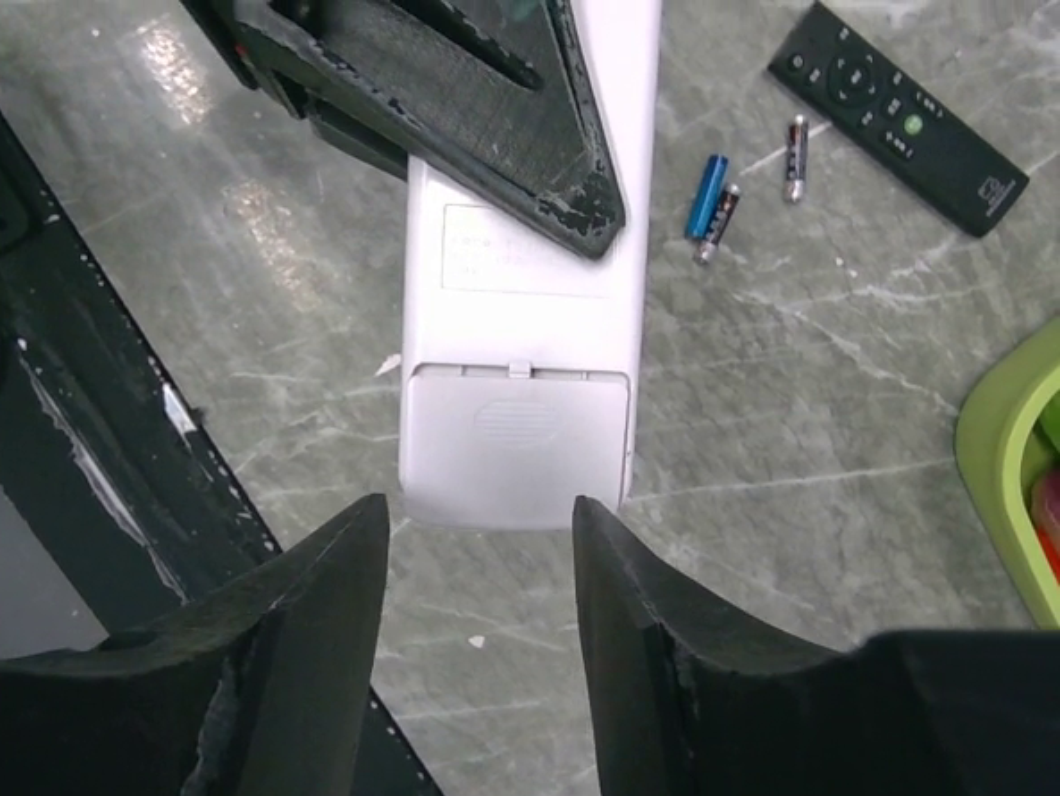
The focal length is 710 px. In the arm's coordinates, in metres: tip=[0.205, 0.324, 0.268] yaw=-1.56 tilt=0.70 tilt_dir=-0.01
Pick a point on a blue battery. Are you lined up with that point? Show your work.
Blue battery: at (715, 165)
Spot straight below the gripper: (477, 500)
Offset right in the image ≈ 0.119 m
Offset up in the image ≈ 0.114 m
Image right, in the arm's axes = (cos(yaw), sin(yaw)) = (cos(-1.56), sin(-1.56)) = (0.011, -1.000)
Image up, in the arm's axes = (-sin(yaw), cos(yaw)) = (1.000, 0.011)
Move = offset right * image right + offset up * image up = 0.119 * (0.011, -1.000) + 0.114 * (1.000, 0.011) = (0.115, -0.118) m
Target = tip + move = (0.205, 0.324) + (0.115, -0.118) = (0.320, 0.206) m
Length of the move = sqrt(0.115^2 + (-0.118)^2) = 0.165 m
Lined up (within 0.02 m)? 0.165 >= 0.02, so no
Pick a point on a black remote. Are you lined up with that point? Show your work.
Black remote: at (828, 63)
Spot straight below the gripper: (477, 500)
Offset right in the image ≈ 0.174 m
Offset up in the image ≈ 0.164 m
Image right, in the arm's axes = (cos(yaw), sin(yaw)) = (cos(-1.56), sin(-1.56)) = (0.011, -1.000)
Image up, in the arm's axes = (-sin(yaw), cos(yaw)) = (1.000, 0.011)
Move = offset right * image right + offset up * image up = 0.174 * (0.011, -1.000) + 0.164 * (1.000, 0.011) = (0.166, -0.172) m
Target = tip + move = (0.205, 0.324) + (0.166, -0.172) = (0.371, 0.152) m
Length of the move = sqrt(0.166^2 + (-0.172)^2) = 0.239 m
Lined up (within 0.02 m)? 0.239 >= 0.02, so no
